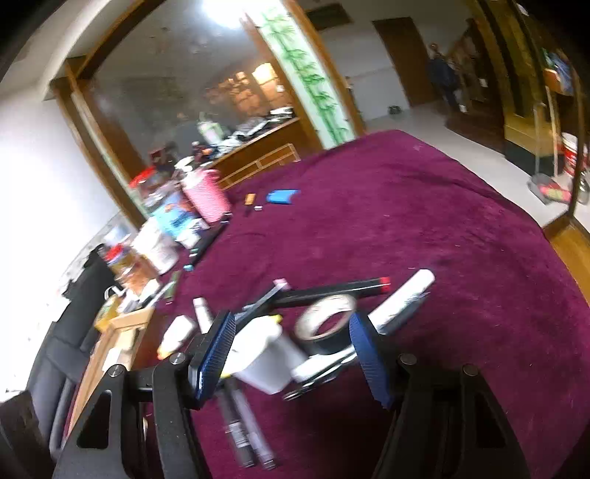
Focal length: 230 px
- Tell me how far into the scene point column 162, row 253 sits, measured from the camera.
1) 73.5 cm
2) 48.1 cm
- 2
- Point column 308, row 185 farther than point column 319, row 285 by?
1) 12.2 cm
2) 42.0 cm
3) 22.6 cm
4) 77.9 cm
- 3
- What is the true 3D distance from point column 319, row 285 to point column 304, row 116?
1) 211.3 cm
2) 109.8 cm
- 2
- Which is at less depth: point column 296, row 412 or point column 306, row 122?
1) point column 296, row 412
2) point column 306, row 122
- 1
